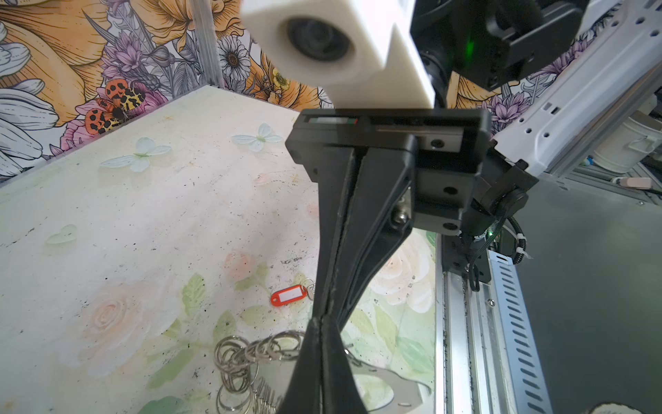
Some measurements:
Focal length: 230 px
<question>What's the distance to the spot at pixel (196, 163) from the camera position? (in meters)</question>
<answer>0.476</answer>
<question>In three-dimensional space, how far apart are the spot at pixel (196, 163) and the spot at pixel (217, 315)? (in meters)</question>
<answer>0.304</answer>
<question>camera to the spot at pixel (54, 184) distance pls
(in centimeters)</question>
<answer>40.1</answer>
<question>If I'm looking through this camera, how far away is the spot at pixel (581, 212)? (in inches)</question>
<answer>19.6</answer>
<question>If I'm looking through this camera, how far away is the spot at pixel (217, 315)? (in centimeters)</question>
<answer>29.0</answer>
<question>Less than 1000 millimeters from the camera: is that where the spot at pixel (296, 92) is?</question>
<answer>yep</answer>
